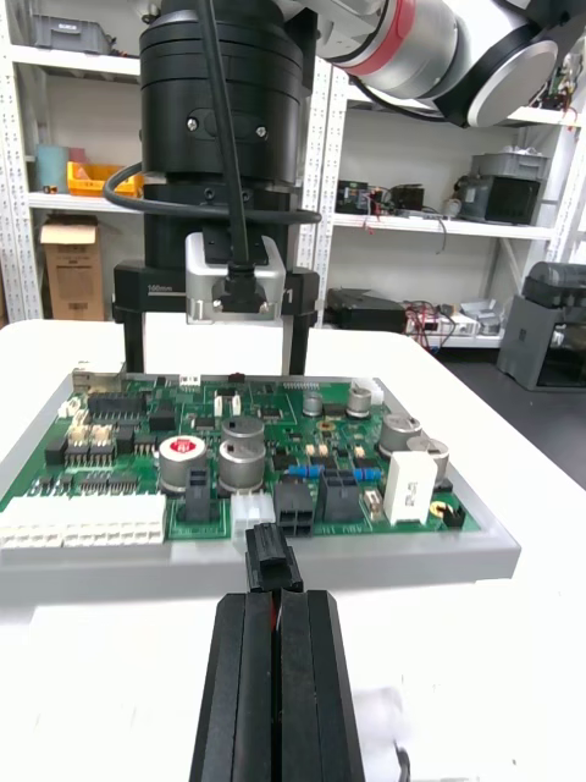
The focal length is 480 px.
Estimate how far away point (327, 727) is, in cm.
7.7
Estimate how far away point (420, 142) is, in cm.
278.3
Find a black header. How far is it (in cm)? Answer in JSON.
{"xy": [293, 504], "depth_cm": 16.4}
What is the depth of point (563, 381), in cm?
265.3
